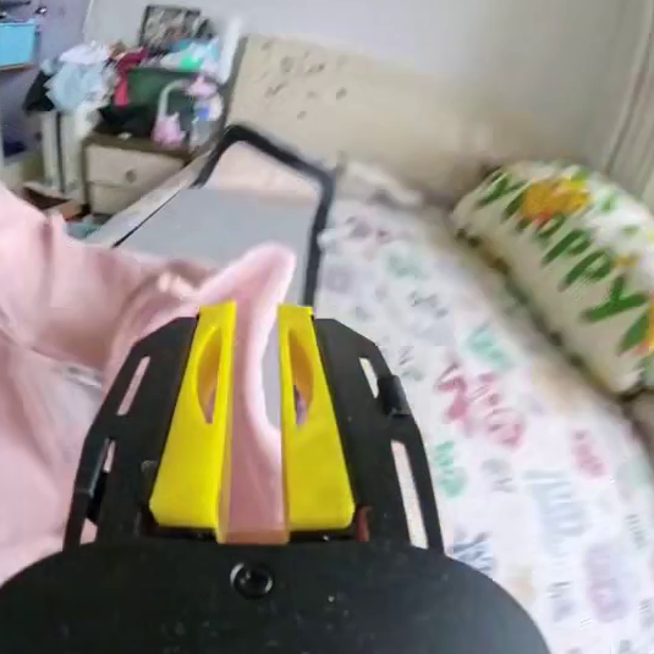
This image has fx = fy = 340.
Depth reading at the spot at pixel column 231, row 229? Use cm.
93.1 centimeters

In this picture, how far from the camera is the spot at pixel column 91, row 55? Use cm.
110.8 centimeters

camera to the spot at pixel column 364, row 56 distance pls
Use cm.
150.0 centimeters

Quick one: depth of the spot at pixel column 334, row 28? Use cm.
143.1 centimeters

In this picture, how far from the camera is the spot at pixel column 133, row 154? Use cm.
129.2 centimeters

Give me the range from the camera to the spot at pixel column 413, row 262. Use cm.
112.5 centimeters

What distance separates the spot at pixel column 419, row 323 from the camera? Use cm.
84.5 centimeters

